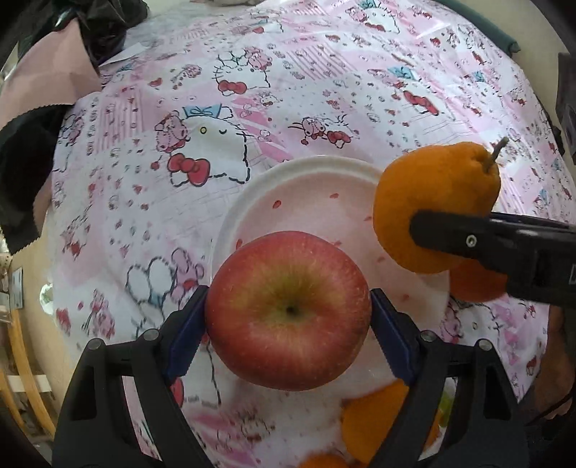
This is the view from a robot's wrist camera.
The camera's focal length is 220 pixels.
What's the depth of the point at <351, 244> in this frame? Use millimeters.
191

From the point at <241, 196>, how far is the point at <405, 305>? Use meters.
0.170

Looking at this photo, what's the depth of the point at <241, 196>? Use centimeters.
17.7

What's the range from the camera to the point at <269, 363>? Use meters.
0.072

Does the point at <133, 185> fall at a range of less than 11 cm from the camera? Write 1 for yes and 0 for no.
0

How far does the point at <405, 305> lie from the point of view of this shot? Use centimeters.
16.8

